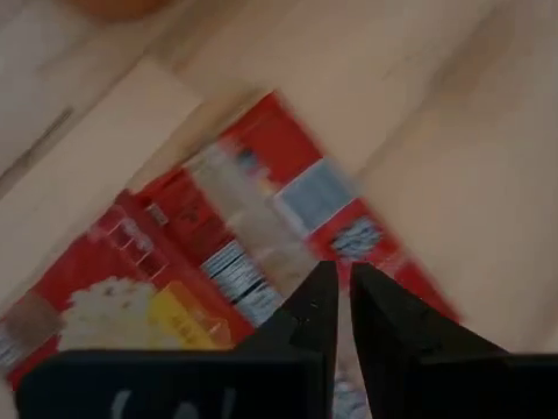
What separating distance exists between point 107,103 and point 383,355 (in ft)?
0.725

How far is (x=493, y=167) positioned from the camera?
0.773ft

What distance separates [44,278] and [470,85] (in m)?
0.285

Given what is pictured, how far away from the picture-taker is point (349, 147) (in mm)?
234

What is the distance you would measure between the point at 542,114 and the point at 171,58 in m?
0.247

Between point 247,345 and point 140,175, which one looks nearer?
point 247,345

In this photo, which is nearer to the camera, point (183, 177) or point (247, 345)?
point (247, 345)

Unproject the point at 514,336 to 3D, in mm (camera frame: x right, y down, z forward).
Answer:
(148, 80, 222)

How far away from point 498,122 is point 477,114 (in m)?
0.016

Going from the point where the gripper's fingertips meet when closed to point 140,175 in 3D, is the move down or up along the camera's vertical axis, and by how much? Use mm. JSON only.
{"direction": "up", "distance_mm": 40}

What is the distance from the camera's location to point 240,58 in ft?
0.784

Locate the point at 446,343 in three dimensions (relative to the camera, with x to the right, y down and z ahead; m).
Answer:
(0.027, 0.022, 0.059)

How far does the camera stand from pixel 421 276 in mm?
223

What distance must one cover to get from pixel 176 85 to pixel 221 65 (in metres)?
0.030

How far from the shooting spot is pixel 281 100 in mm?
236

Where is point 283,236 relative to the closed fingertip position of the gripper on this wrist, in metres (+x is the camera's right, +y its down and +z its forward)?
(-0.017, -0.004, 0.112)

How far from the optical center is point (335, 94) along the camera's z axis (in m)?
0.238

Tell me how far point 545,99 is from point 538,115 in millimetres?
14

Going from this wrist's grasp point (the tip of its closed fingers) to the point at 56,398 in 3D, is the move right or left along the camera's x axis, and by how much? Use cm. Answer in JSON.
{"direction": "left", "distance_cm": 4.1}

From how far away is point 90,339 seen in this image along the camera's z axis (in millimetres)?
213

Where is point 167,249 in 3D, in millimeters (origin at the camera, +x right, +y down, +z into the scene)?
(-61, 22, 216)

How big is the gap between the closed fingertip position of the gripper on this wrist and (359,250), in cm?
11.4

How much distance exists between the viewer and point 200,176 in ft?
0.741

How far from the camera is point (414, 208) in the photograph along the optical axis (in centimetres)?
23.0
